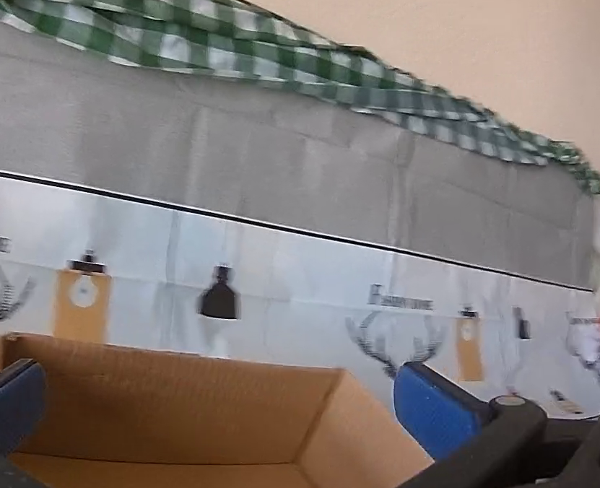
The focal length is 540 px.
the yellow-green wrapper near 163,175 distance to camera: Not visible.
